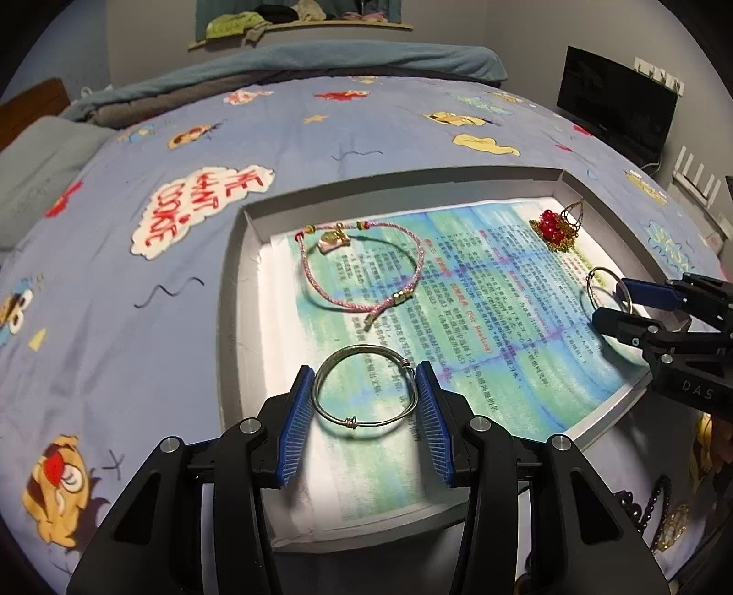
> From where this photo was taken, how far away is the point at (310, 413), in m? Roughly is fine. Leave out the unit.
0.11
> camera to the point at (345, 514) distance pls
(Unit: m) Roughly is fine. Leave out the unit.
0.09
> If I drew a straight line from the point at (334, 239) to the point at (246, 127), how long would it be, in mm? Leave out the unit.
365
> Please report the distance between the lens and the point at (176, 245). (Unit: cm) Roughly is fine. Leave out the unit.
19
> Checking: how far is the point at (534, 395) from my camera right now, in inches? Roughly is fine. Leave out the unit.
5
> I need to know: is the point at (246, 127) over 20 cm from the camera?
yes
